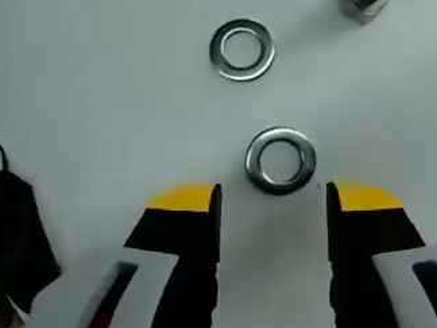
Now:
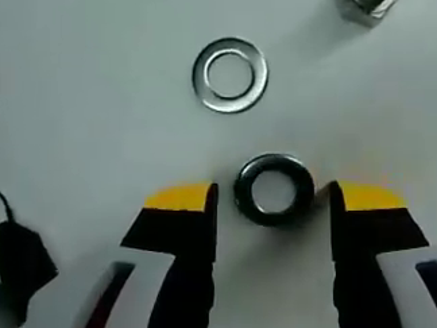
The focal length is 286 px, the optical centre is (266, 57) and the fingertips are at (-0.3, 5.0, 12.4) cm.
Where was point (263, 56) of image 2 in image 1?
[272, 37]
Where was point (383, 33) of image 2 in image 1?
[375, 31]
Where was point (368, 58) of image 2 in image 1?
[361, 52]
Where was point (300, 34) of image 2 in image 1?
[304, 22]
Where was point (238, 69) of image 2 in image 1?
[250, 44]
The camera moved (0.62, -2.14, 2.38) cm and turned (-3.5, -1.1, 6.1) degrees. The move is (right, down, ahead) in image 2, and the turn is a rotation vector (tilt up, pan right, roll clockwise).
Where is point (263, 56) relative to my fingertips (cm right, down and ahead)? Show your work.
Match in image 1: (272, 37)
Lens distortion: small
With the camera's turn undone = (272, 37) rotated by (3.5, 1.1, -6.1) degrees = (274, 19)
Shift in y = 19 - 56 = -37 px
Pixels from centre = 19 - 57 = -38 px
Depth = (focal length * move down - pixels from centre * move ahead) / shift = (286 * (-2.14) - (-38) * 2.38) / (-37) = (-612.04 - (-90.44)) / (-37) = -521.6 / (-37) = 14.1 cm
Right of the camera = (x - centre x) * depth / focal length = (263 - 266) * 14.1 / 286 = -0.1 cm
Down from the camera = (y - centre y) * depth / focal length = (56 - 57) * 14.1 / 286 = 0.0 cm
Offset = (right, down, depth) - fingertips = (-0.1, 0.0, 14.1) - (-0.3, 5.0, 12.4) = (0.2, -5.0, 1.7) cm
Is that point where the fingertips would close? no
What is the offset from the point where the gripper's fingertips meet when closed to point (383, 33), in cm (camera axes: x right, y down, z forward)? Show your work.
Match in image 1: (375, 31)
Lens distortion: small
With the camera's turn undone = (375, 31) rotated by (3.5, 1.1, -6.1) degrees = (378, 1)
Shift in y = 1 - 33 = -32 px
Pixels from centre = 1 - 57 = -56 px
Depth = (focal length * move down - pixels from centre * move ahead) / shift = (286 * (-2.14) - (-56) * 2.38) / (-32) = (-612.04 - (-133.28)) / (-32) = -478.76 / (-32) = 15.0 cm
Right of the camera ≈ 6.5 cm
Down from the camera ≈ -1.3 cm
Offset = (right, down, depth) - fingertips = (6.5, -1.3, 15.0) - (-0.3, 5.0, 12.4) = (6.8, -6.3, 2.6) cm
Is that point where the fingertips would close? no
